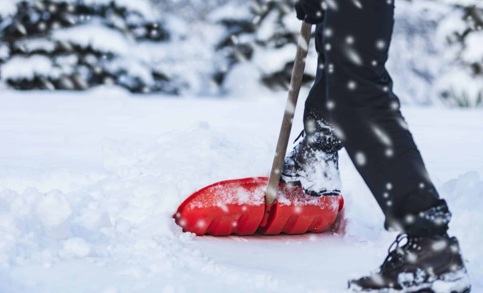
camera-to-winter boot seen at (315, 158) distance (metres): 2.27
